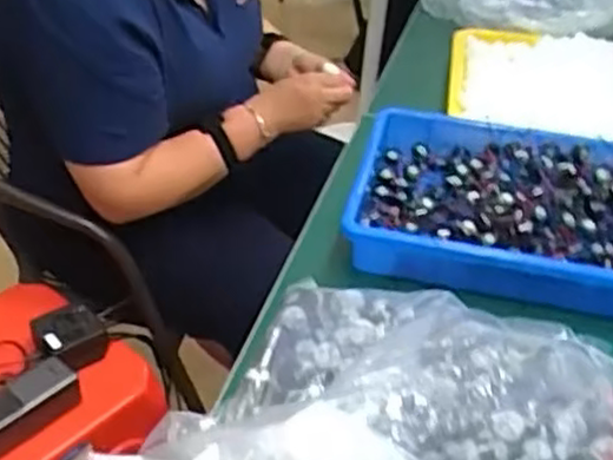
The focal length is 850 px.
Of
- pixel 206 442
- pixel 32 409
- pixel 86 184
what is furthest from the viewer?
pixel 86 184

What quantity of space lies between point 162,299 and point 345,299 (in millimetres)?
548

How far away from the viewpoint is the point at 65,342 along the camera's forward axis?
1091mm

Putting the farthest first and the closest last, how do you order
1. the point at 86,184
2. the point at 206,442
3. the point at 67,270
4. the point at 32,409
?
the point at 67,270, the point at 86,184, the point at 32,409, the point at 206,442

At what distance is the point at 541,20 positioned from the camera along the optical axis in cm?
132.5

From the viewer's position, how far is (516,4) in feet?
4.389

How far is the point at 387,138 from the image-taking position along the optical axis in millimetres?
1011

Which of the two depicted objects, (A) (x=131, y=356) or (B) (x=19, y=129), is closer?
(A) (x=131, y=356)

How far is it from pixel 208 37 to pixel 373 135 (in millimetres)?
330

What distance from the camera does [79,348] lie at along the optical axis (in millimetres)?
1076

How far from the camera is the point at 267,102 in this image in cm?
116.0

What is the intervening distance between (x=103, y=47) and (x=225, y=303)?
1.353 feet

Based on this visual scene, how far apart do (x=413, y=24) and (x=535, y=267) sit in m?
0.758

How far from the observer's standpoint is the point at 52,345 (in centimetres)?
107.2

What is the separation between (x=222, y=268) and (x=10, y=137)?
0.426 meters

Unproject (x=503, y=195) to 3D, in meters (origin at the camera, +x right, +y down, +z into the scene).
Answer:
(0.197, -0.035, 0.854)

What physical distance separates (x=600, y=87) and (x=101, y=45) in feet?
2.394

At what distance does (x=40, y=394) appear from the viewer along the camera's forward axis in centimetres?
98.7

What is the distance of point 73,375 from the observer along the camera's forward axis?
1019 millimetres

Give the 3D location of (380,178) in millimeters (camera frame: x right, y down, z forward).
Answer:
(84, -58, 968)

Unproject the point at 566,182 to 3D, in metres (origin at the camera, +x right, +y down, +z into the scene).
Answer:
(0.272, -0.050, 0.898)

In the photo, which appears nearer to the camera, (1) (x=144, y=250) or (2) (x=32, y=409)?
(2) (x=32, y=409)

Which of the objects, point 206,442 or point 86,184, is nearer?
point 206,442
